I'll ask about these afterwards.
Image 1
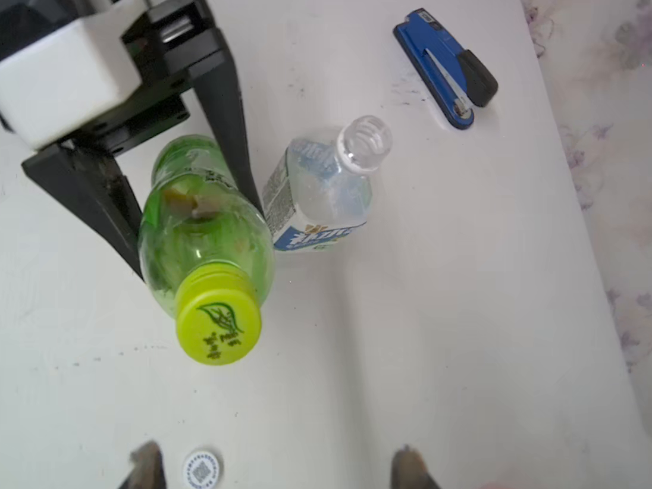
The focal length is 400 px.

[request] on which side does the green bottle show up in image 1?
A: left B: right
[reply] A: left
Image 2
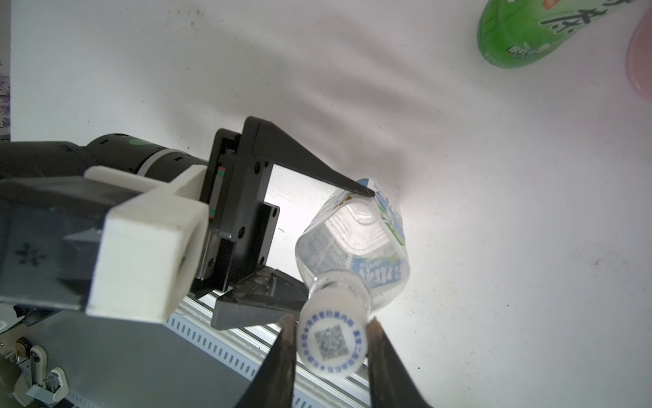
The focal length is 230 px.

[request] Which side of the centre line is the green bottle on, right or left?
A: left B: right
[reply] B: right
